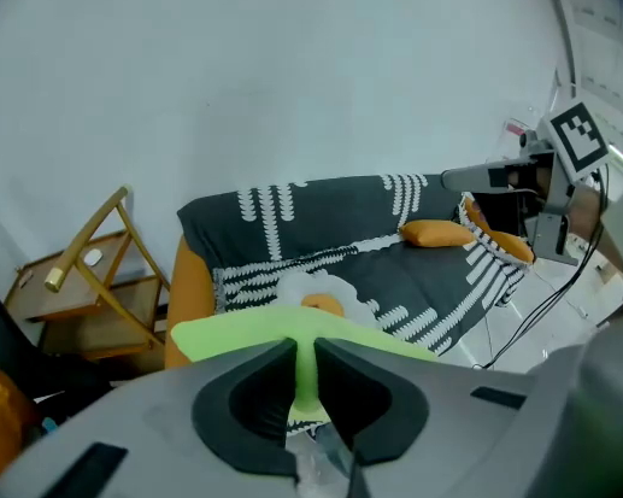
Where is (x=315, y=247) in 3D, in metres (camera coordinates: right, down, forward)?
(0.015, -0.005, 0.746)

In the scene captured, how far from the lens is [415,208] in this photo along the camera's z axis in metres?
0.875

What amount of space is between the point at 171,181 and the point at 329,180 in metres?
0.536

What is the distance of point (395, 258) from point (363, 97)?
2.159 ft

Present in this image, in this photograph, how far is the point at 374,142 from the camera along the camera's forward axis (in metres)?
0.635

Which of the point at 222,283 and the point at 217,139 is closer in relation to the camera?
the point at 217,139

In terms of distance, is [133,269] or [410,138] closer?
[133,269]

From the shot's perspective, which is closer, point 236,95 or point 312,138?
point 236,95

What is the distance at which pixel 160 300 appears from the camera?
0.519 m

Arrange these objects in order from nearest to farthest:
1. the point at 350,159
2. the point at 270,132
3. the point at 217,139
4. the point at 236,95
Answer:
the point at 236,95 → the point at 217,139 → the point at 270,132 → the point at 350,159

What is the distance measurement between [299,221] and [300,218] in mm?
10

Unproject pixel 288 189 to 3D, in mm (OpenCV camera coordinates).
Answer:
(-76, -201, 598)

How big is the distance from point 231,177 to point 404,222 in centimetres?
82.4

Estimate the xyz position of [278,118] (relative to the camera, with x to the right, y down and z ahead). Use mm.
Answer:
(-90, -380, 460)

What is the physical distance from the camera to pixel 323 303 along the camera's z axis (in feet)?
1.787

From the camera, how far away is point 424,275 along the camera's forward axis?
0.730m

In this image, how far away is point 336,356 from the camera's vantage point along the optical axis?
0.275 ft

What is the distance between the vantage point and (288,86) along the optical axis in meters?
0.404

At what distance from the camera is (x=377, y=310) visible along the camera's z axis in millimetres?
594

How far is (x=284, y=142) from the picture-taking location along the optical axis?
51.7 centimetres

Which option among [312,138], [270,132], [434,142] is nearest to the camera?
[270,132]

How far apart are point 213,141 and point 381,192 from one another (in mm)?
656

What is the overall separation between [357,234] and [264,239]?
0.412m
